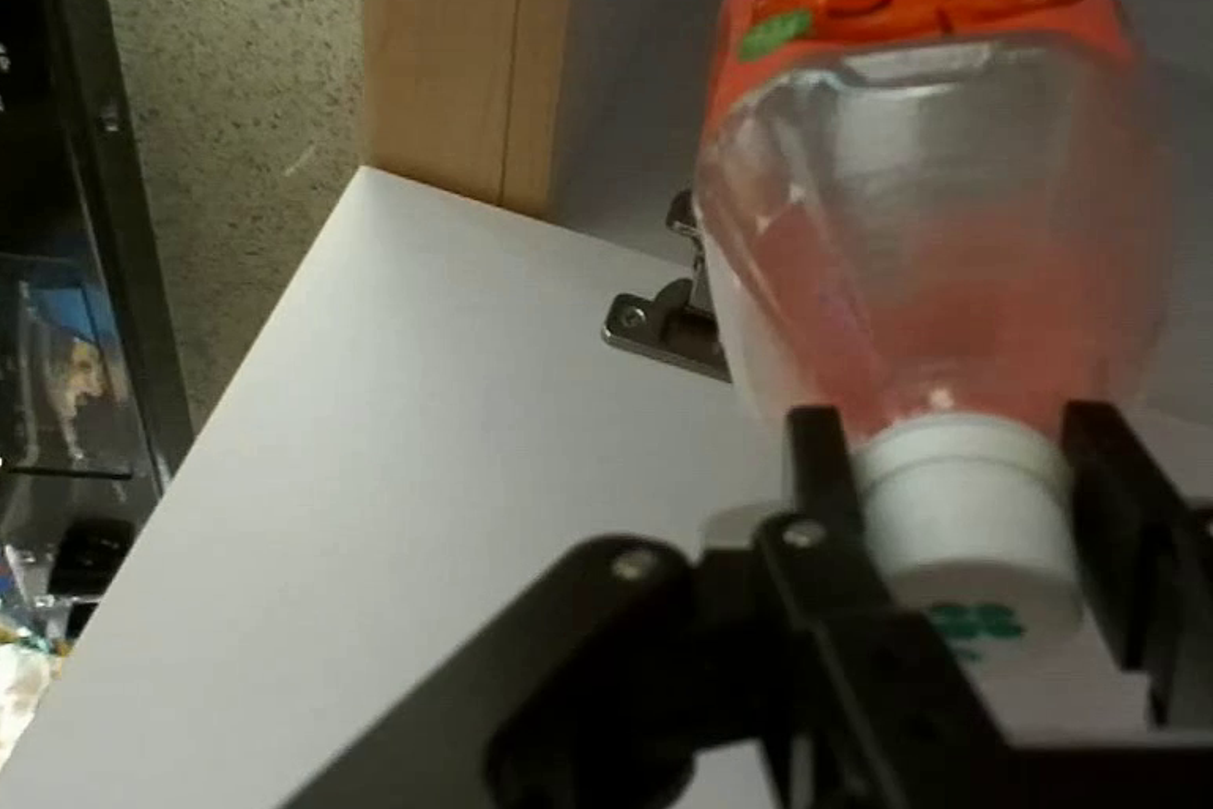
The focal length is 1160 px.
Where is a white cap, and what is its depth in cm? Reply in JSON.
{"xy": [964, 480], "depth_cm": 15.1}
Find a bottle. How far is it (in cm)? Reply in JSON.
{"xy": [928, 172], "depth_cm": 17.9}
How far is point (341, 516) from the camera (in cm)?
33.7
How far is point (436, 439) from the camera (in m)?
0.357
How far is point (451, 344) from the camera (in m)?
0.379
